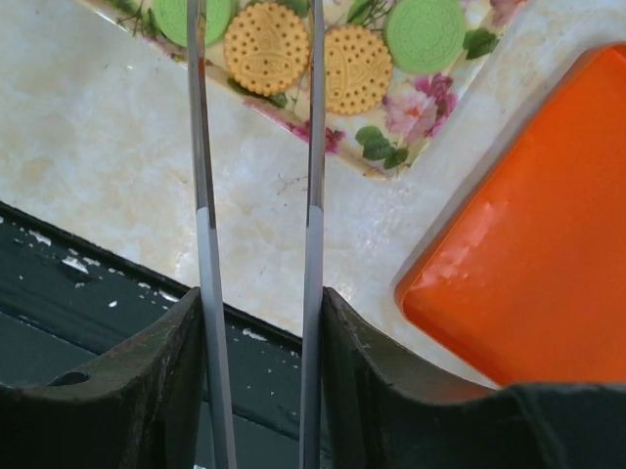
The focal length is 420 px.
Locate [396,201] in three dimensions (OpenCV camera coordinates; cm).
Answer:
(5.3, -2.1, 27.5)

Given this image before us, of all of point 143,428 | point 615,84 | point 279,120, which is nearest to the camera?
point 143,428

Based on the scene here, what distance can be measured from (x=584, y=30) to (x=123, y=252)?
1.024 feet

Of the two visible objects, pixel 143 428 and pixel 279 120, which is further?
pixel 279 120

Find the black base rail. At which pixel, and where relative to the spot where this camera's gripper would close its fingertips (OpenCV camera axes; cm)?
(9,293), offset (-19.1, 1.9, 12.2)

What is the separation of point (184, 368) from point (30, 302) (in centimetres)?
24.9

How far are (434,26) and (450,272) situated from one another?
15.0 centimetres

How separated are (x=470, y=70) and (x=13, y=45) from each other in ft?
0.88

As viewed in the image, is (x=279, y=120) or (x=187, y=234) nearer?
(x=279, y=120)

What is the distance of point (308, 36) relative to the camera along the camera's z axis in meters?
0.23

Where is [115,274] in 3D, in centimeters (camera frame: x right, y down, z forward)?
(-13.3, 2.7, 27.4)

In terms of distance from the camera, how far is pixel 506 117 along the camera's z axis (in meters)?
0.27

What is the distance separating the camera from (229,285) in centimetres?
28.2

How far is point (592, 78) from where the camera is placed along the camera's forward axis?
261 millimetres

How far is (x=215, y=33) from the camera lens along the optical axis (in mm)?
233

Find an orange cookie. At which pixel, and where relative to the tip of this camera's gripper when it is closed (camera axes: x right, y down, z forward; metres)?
(266, 47), offset (-0.009, -0.125, 0.085)

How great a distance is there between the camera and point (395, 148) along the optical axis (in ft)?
0.86

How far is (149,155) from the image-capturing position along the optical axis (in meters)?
0.26

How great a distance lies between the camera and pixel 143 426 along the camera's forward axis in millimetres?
61
